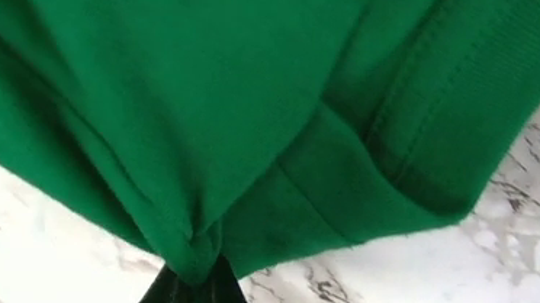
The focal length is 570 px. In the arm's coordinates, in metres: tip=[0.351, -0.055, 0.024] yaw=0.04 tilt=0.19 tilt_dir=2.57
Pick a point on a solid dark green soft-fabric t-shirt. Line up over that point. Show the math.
Solid dark green soft-fabric t-shirt: pixel (269, 52)
Spot straight below the gripper: (206, 238)
Offset right in the picture: about 0.014 m
Offset up in the picture: about 0.059 m
Picture right, in the arm's axes = (cos(yaw), sin(yaw)) = (cos(0.04), sin(0.04)) = (0.999, 0.040)
Picture up, in the arm's axes = (-sin(yaw), cos(yaw)) = (-0.040, 0.999)
Move = offset right * picture right + offset up * picture up = 0.014 * (0.999, 0.040) + 0.059 * (-0.040, 0.999) = (0.012, 0.060) m
Target = tip + move = (0.351, -0.055) + (0.012, 0.060) = (0.363, 0.005) m
Length of the move = sqrt(0.012^2 + 0.060^2) = 0.061 m
Lined up to begin with (within 0.02 m)? 0.061 >= 0.02, so no
